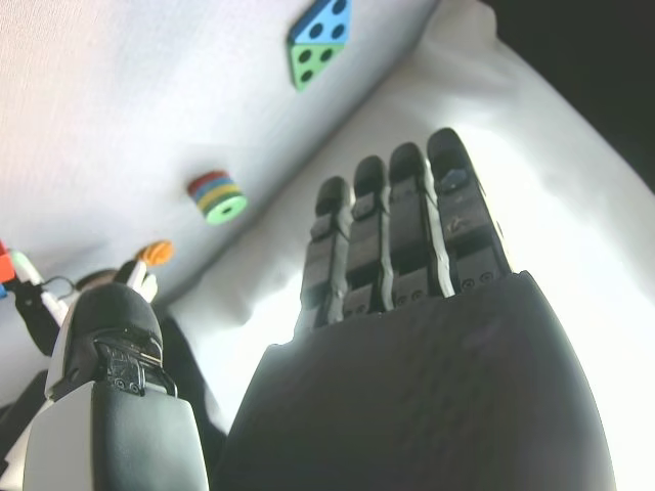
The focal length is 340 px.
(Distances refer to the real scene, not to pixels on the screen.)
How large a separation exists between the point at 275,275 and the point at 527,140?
14.08 inches

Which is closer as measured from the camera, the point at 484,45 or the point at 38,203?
the point at 38,203

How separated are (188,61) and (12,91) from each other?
90 millimetres

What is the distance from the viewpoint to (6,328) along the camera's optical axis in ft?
1.085

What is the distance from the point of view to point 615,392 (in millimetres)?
331

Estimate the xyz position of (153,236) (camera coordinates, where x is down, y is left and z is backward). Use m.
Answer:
(-0.026, 0.210, -0.359)

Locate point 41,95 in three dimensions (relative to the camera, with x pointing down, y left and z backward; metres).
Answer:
(-0.084, 0.157, -0.166)

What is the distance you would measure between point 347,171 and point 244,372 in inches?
14.26

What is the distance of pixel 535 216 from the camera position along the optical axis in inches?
12.98

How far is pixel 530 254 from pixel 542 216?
1.58 inches

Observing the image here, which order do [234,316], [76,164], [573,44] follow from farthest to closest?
[234,316] → [573,44] → [76,164]

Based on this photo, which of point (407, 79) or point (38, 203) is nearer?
point (38, 203)

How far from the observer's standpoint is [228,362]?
55.1 centimetres

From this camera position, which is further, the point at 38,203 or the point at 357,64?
the point at 357,64

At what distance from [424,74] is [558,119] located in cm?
13.8

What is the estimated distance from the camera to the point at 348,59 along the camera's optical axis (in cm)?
30.5

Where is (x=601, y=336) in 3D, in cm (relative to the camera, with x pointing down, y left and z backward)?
(7.3, -24.5, -32.7)

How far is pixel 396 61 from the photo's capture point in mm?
361

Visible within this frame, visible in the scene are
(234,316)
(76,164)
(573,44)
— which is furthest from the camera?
(234,316)

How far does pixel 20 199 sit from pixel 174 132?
0.349ft

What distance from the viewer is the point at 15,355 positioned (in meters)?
0.393

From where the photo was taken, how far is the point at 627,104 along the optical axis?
0.949 ft

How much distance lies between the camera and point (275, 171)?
0.403m
